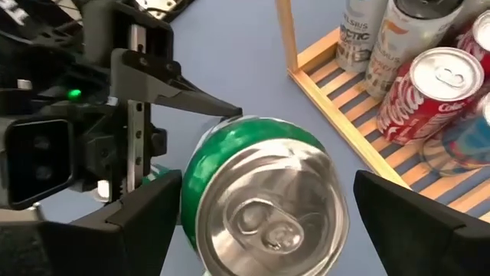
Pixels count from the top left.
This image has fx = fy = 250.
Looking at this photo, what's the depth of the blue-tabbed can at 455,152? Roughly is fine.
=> 25cm.
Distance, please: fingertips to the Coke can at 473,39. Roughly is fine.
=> 25cm.
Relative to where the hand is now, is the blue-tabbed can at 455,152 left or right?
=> Right.
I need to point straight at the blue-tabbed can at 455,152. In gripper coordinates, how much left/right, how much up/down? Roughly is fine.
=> Right 20cm, then down 4cm.
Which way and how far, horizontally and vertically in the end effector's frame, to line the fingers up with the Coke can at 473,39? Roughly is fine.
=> Right 19cm, then up 6cm.
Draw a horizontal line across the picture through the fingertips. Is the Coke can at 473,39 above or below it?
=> Above.
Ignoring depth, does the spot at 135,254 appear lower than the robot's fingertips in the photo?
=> Yes.
